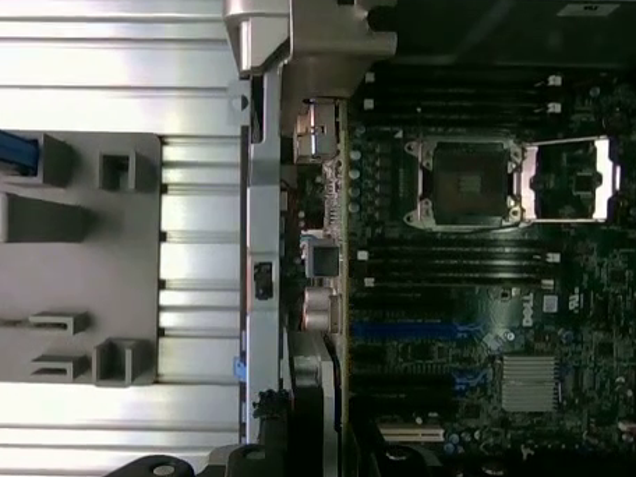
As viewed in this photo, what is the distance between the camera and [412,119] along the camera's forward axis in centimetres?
43.9

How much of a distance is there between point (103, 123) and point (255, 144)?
20.7 centimetres

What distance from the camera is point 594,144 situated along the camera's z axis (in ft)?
1.347

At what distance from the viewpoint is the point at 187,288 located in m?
0.449

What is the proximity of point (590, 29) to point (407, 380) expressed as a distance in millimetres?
279

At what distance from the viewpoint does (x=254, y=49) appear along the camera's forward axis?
28.8 cm

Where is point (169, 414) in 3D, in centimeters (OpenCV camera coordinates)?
(-12.4, 14.8, 45.0)

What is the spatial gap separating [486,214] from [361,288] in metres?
0.114

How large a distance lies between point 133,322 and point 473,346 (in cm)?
27.6

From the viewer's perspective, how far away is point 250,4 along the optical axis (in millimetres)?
285

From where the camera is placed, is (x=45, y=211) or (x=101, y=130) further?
(x=101, y=130)

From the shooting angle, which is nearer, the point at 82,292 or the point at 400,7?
the point at 400,7

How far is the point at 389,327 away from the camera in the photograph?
438 mm

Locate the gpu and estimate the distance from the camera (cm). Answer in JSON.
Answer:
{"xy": [317, 440], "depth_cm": 13.6}

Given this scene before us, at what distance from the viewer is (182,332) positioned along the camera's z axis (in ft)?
1.473

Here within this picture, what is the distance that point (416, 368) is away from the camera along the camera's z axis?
1.448ft

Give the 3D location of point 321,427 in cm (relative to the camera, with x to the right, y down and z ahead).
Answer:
(0.1, 4.7, 13.6)

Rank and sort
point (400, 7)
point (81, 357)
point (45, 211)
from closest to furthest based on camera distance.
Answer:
1. point (400, 7)
2. point (45, 211)
3. point (81, 357)
